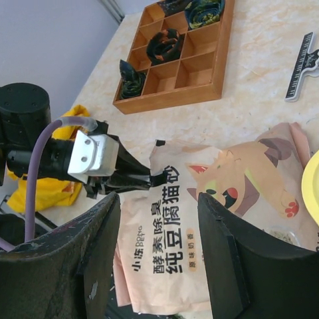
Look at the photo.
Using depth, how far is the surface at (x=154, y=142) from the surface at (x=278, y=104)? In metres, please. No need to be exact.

approx 0.26m

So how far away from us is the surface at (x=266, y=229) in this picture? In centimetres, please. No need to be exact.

About 32cm.

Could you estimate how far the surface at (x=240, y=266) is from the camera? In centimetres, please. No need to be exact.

Roughly 7cm from the viewpoint.

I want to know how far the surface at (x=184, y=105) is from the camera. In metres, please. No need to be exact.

Its depth is about 0.57m.

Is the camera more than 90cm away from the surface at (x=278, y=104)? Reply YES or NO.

NO

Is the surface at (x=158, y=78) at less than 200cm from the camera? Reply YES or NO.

YES

